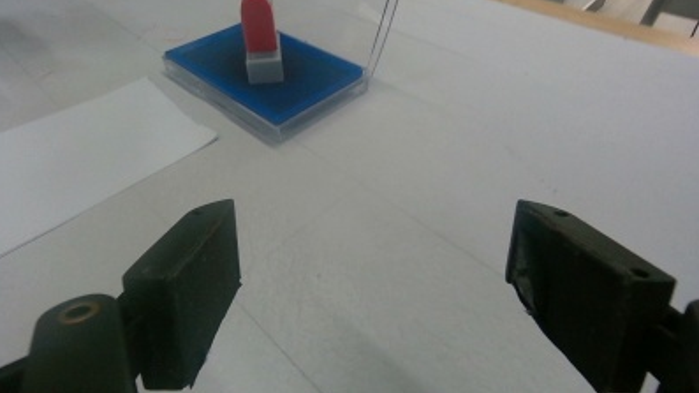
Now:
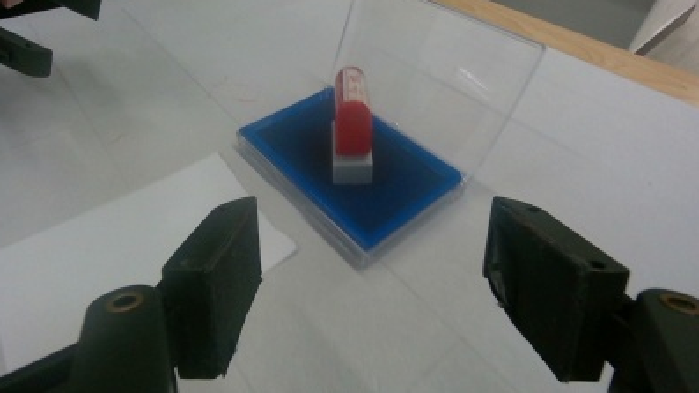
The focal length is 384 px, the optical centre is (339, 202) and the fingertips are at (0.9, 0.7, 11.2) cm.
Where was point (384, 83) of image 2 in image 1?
[290, 9]
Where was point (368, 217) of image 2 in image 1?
[280, 103]
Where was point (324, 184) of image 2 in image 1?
[241, 84]
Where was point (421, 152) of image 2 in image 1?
[327, 56]
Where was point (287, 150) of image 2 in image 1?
[209, 65]
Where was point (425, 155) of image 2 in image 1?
[331, 59]
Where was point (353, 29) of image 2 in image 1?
out of view
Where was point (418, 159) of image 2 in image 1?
[324, 61]
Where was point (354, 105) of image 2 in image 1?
[255, 0]
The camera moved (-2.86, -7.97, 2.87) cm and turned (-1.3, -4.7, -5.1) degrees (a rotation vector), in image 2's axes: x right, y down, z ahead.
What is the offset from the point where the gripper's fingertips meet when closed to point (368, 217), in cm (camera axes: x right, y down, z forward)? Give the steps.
Match in image 1: (280, 103)
Lens distortion: small
With the camera's turn undone = (280, 103) rotated by (1.3, 4.7, 5.1) degrees = (321, 91)
Parallax in y = 91 - 217 = -126 px
Pixels from centre = 91 - 202 = -111 px
Depth = (focal length * move down - pixels from centre * move ahead) / parallax = (384 * (-7.97) - (-111) * 2.87) / (-126) = (-3060.48 - (-318.57)) / (-126) = -2741.91 / (-126) = 21.8 cm
Right of the camera = (x - centre x) * depth / focal length = (368 - 339) * 21.8 / 384 = 1.6 cm
Down from the camera = (y - centre y) * depth / focal length = (217 - 202) * 21.8 / 384 = 0.9 cm
From the fingertips = (right, down, depth) - fingertips = (1.6, 0.9, 21.8) - (0.9, 0.7, 11.2) = (0.7, 0.2, 10.6) cm
Is that point where the fingertips would close? no
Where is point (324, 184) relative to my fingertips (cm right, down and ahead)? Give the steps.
Match in image 1: (241, 84)
Lens distortion: small
With the camera's turn undone = (241, 84) rotated by (1.3, 4.7, 5.1) degrees = (284, 70)
Parallax in y = 70 - 184 = -114 px
Pixels from centre = 70 - 202 = -132 px
Depth = (focal length * move down - pixels from centre * move ahead) / parallax = (384 * (-7.97) - (-132) * 2.87) / (-114) = (-3060.48 - (-378.84)) / (-114) = -2681.64 / (-114) = 23.5 cm
Right of the camera = (x - centre x) * depth / focal length = (324 - 339) * 23.5 / 384 = -0.9 cm
Down from the camera = (y - centre y) * depth / focal length = (184 - 202) * 23.5 / 384 = -1.1 cm
From the fingertips = (right, down, depth) - fingertips = (-0.9, -1.1, 23.5) - (0.9, 0.7, 11.2) = (-1.8, -1.8, 12.3) cm
Is that point where the fingertips would close? no
